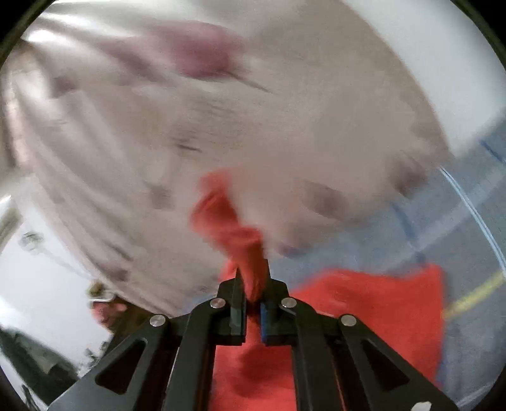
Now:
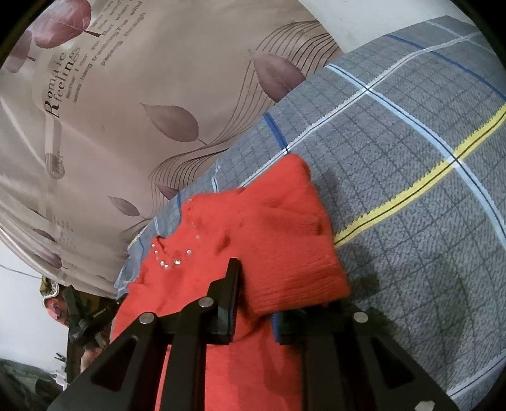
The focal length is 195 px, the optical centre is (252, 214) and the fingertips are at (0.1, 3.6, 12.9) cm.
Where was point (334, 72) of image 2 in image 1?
[451, 184]
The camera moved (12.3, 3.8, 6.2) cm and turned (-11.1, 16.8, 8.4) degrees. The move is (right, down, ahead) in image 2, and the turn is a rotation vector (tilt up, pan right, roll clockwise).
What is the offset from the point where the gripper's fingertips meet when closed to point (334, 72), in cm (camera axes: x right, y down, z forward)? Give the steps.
In image 1: (451, 184)
Lens distortion: too large to triangulate
Depth by eye ≈ 15.9 cm
Right of the camera ≈ 9.2 cm
Down from the camera ≈ -15.8 cm
Offset = (right, down, depth) − fingertips = (9.2, -15.8, 15.9) − (0.1, 3.6, 12.9) = (9.1, -19.4, 3.0) cm
Between the fingers? no
